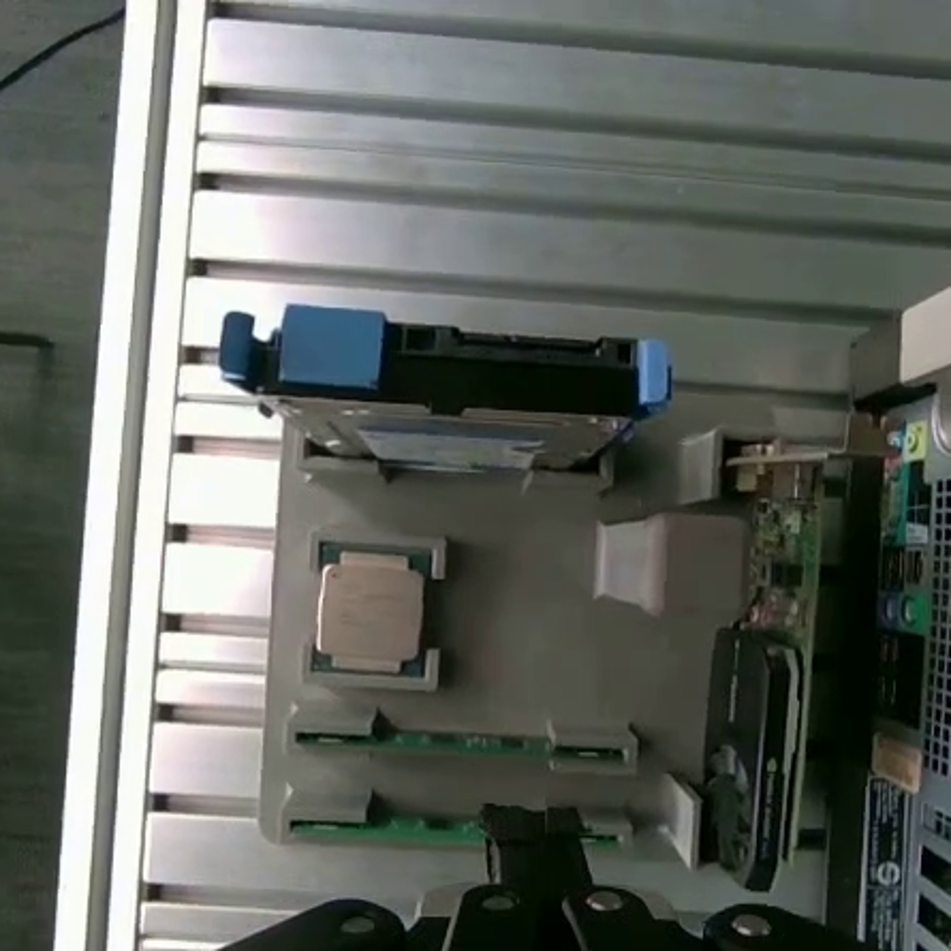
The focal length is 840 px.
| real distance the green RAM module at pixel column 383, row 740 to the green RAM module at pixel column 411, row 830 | 39 mm |
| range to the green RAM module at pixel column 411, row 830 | 348 mm |
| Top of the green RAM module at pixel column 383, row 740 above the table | 26 mm |
